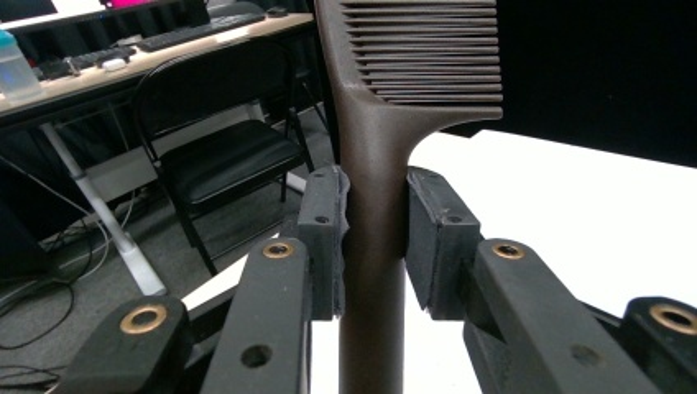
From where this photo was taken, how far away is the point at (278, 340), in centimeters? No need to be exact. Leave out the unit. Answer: 5
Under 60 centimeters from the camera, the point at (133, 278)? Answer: No
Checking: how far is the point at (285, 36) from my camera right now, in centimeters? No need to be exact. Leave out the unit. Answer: 117
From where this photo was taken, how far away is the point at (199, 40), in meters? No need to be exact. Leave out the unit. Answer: 1.21
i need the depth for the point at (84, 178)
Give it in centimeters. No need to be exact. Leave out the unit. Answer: 126
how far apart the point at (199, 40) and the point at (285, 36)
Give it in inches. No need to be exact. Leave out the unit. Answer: 12
